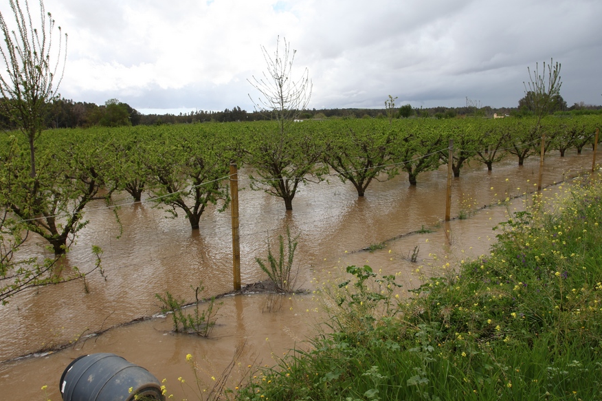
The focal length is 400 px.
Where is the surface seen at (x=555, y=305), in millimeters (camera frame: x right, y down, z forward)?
(2072, 849, 3248)

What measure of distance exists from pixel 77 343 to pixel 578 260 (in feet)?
18.5

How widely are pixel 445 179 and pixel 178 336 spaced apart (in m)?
12.7

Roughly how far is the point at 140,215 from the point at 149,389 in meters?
8.32

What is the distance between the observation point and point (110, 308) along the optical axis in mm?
5473

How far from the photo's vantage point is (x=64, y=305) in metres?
5.64

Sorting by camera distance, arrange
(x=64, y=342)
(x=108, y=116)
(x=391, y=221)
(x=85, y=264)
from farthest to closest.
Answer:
(x=108, y=116)
(x=391, y=221)
(x=85, y=264)
(x=64, y=342)

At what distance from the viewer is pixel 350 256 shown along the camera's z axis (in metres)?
6.91

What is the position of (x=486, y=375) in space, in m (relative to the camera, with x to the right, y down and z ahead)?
(1.18, 1.10, 2.57)

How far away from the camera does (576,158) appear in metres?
20.7

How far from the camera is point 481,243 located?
7229mm

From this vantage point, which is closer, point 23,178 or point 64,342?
point 64,342

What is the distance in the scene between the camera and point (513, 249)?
5.23 m

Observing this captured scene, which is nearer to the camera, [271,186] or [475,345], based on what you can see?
[475,345]

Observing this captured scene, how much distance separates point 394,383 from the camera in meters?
2.67

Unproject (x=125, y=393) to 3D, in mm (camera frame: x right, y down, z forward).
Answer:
(-1328, 1450, 3091)

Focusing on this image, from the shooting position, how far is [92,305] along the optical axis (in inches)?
220

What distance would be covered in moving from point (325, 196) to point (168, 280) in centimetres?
682

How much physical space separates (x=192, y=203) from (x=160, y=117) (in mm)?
40722

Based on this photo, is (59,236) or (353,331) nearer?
(353,331)

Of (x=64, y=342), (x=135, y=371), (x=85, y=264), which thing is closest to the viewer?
(x=135, y=371)

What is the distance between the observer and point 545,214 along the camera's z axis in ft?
21.6

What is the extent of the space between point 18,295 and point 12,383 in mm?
2463
